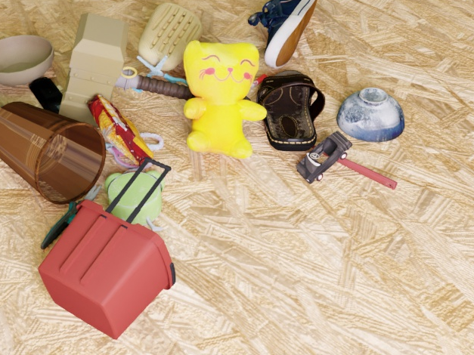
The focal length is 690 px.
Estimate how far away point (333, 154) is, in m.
1.072
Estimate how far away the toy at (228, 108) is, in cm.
114.5
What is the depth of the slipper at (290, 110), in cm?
119.4
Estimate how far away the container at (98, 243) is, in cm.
91.8
